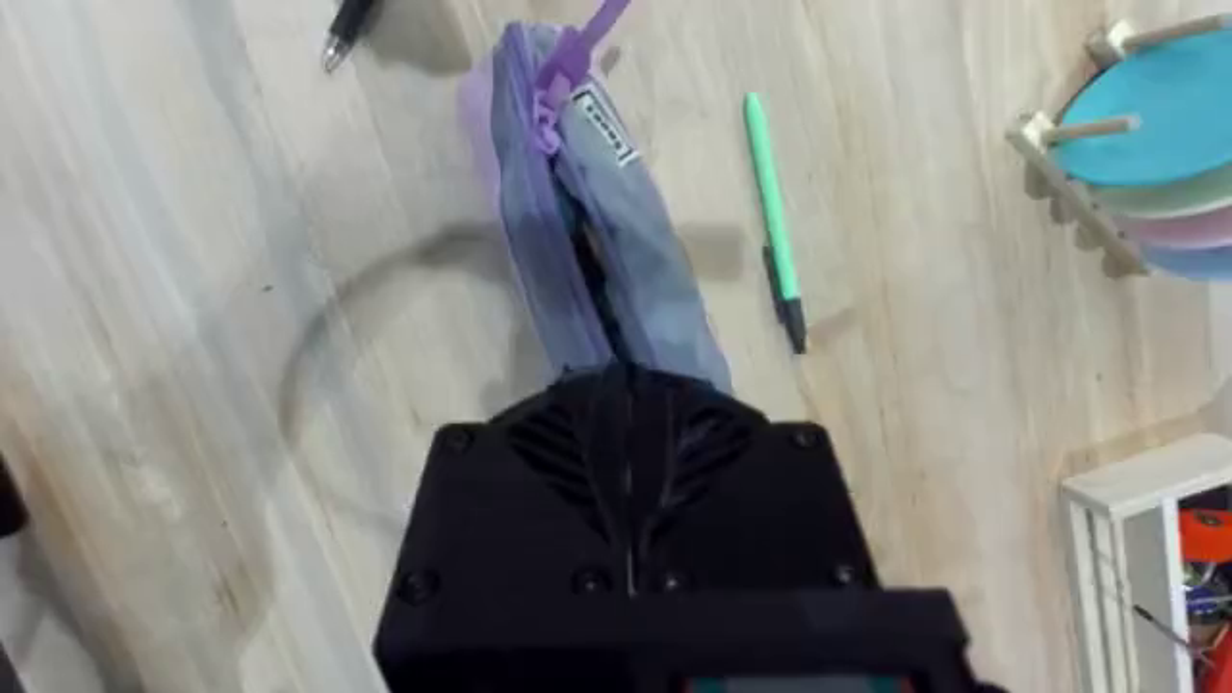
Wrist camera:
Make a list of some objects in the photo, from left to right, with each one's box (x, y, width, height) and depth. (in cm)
gray pencil case: [464, 0, 268, 391]; 29.3 cm
green marker pen: [745, 92, 62, 262]; 38.9 cm
blue plate: [1055, 31, 177, 156]; 35.1 cm
white storage box: [1061, 435, 171, 258]; 44.9 cm
green plate: [1091, 166, 141, 53]; 35.7 cm
pink plate: [1116, 206, 116, 42]; 34.8 cm

